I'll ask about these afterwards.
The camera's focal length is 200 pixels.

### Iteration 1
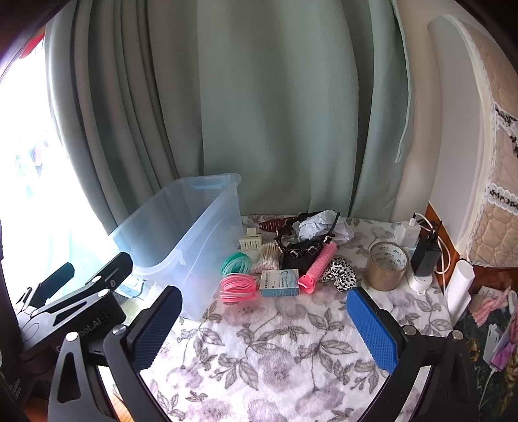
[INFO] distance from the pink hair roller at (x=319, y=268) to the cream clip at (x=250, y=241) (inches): 6.3
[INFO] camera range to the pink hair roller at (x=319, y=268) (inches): 13.0

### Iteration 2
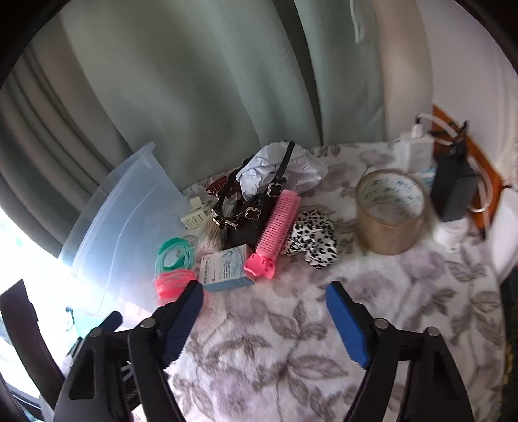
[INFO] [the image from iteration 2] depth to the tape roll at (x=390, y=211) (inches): 8.0

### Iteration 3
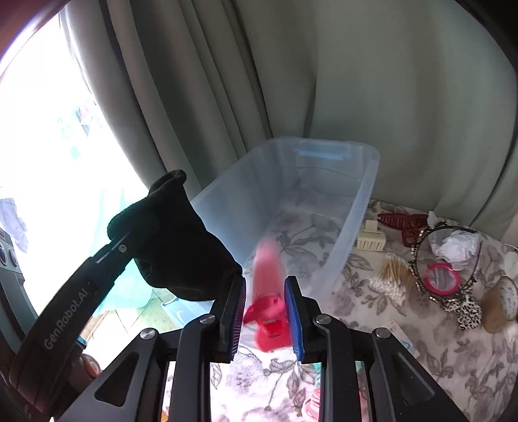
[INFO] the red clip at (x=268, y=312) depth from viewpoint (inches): 4.2
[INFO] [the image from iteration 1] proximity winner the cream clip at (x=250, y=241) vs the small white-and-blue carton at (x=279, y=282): small white-and-blue carton

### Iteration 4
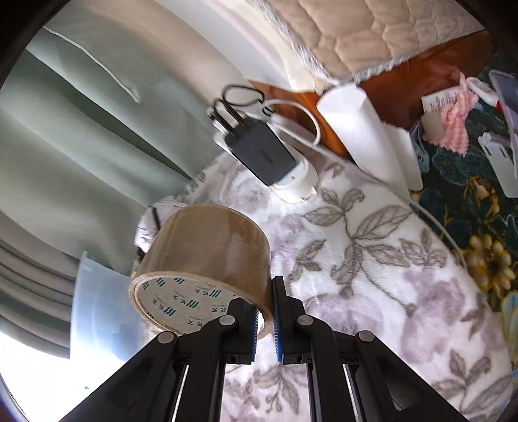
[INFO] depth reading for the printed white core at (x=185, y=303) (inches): 4.9
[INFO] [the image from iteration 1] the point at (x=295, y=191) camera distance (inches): 17.2
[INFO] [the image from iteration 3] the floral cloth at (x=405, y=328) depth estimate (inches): 7.6
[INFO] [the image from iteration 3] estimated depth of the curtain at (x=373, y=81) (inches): 8.3
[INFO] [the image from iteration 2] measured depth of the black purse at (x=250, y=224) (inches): 9.4
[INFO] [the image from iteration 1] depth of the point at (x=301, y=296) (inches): 12.5
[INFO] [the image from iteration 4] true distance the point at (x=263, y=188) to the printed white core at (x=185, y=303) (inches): 6.4
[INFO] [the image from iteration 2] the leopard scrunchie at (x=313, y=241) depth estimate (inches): 7.9
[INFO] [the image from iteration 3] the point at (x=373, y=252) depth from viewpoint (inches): 11.7
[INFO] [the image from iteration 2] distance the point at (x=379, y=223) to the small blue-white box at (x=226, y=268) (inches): 6.7
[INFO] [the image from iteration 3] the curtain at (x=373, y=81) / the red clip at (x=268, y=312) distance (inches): 13.1
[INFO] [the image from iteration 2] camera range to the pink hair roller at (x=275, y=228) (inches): 8.5
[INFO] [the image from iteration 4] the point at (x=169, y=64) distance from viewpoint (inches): 9.5
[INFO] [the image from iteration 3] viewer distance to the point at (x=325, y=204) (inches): 15.0
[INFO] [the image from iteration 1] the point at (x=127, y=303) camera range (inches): 12.8
